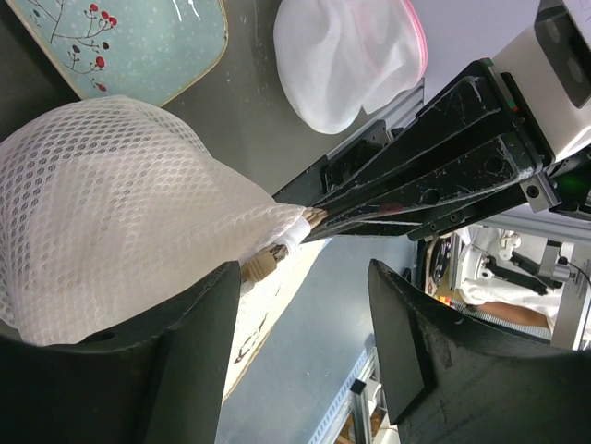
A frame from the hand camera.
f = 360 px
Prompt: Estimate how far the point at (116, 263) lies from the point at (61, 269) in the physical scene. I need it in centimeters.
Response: 2.5 centimeters

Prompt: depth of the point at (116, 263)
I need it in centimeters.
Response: 17.1 centimeters

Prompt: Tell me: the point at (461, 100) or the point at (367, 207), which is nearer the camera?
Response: the point at (461, 100)

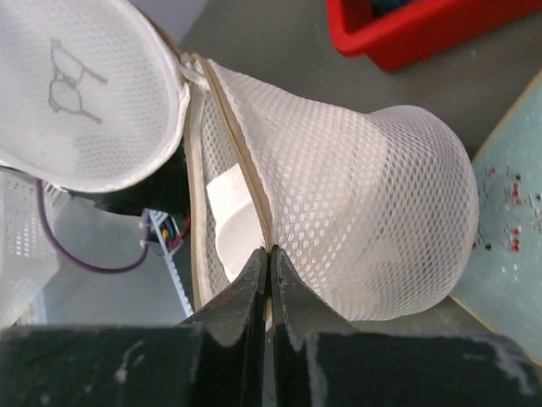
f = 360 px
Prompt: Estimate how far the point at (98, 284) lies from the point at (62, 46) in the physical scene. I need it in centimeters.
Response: 47.1 centimeters

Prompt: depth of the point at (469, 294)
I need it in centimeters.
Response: 25.3 centimeters

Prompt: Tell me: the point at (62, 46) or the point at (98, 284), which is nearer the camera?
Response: the point at (62, 46)

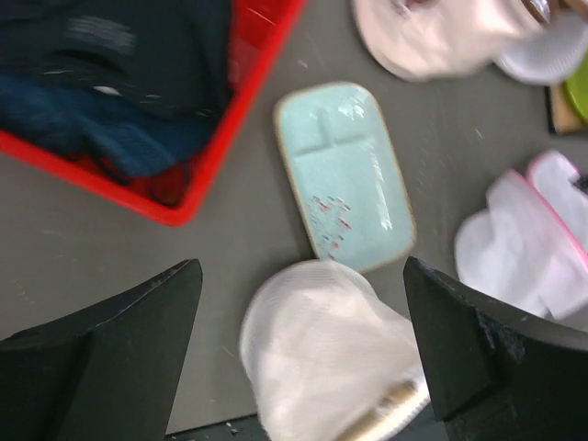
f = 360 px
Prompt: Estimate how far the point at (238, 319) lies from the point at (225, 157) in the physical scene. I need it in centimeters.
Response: 18.1 centimeters

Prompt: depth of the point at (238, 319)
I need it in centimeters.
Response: 39.6 centimeters

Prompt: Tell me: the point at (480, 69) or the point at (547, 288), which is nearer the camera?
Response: the point at (547, 288)

